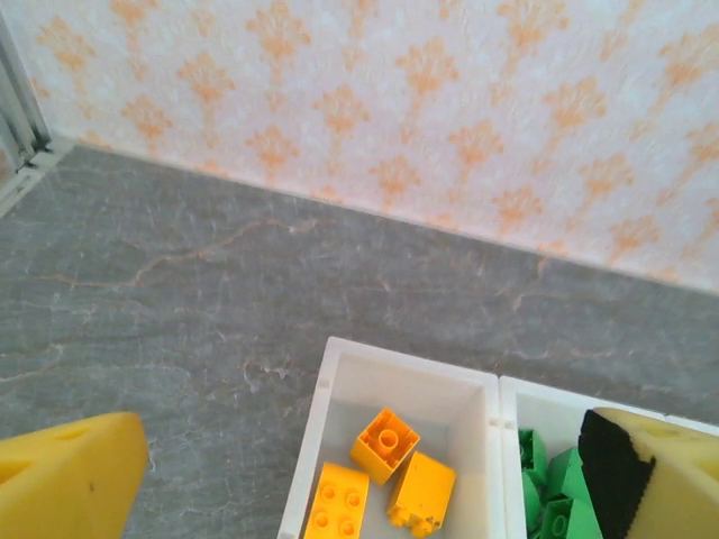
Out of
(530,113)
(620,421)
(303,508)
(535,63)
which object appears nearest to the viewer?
(620,421)

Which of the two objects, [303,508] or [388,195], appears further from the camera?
[388,195]

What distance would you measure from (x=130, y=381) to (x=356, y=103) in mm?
325

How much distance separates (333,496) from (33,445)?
0.225 metres

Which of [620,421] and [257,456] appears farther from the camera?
[257,456]

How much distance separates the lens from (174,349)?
1.180ft

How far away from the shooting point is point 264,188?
0.506 meters

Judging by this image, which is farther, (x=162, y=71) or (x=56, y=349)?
(x=162, y=71)

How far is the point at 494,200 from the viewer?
503mm

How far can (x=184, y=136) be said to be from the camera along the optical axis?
50.1 centimetres

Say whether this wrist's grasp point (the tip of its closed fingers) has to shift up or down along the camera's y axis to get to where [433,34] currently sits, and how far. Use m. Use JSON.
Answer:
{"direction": "up", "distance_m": 0.244}

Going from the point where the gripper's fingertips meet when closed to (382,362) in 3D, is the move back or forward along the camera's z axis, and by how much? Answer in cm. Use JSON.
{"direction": "forward", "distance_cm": 20.1}

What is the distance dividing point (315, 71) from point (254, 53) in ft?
0.198

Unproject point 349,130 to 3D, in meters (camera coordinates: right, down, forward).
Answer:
(-0.004, -0.148, 0.467)

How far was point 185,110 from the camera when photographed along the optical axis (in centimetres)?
47.7

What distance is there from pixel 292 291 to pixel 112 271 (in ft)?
0.535

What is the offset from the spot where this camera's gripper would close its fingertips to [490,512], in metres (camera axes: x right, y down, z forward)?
(0.075, 0.101, 0.151)

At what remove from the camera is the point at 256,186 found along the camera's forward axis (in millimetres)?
504

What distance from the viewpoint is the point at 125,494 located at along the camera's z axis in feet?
0.293

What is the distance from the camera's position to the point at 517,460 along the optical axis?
26.6 centimetres

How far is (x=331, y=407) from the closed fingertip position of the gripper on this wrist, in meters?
0.261

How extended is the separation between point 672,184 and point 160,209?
53.4cm

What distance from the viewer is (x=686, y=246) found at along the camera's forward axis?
0.510 metres

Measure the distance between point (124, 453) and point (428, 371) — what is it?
23.0 centimetres

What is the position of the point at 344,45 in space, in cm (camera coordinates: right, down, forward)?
(-0.9, -20.8, 40.6)

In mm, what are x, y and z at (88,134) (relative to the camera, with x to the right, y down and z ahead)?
(-314, -161, 518)

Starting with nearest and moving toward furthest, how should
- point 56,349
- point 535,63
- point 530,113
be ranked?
point 56,349 → point 535,63 → point 530,113
